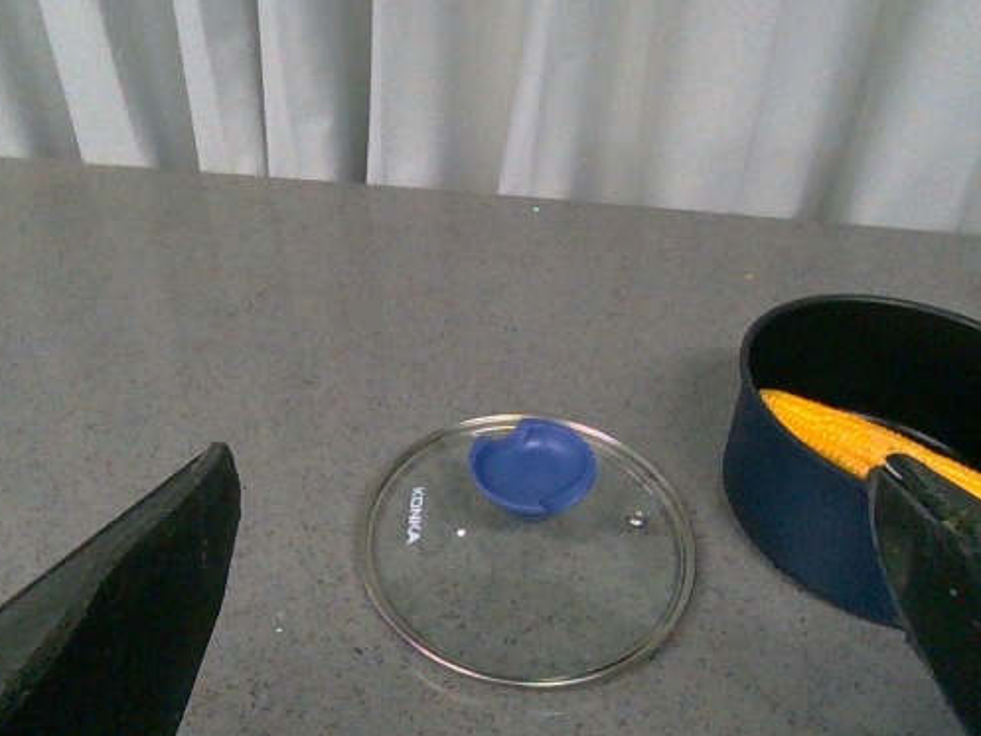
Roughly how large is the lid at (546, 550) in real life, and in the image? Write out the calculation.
Physical size ~ 16.7 cm
Edges: (360, 550), (693, 550)
Size in pixels = 693 - 360 = 333 px
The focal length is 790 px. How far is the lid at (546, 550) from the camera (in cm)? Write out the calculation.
Depth = focal length * physical size / size in pixels = 790 * 16.7 / 333 = 39.6 cm
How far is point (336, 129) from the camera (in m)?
0.742
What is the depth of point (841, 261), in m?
0.661
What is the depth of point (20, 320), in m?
0.572
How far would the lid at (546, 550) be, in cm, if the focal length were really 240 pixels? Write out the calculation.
Depth = focal length * physical size / size in pixels = 240 * 16.7 / 333 = 12.0 cm
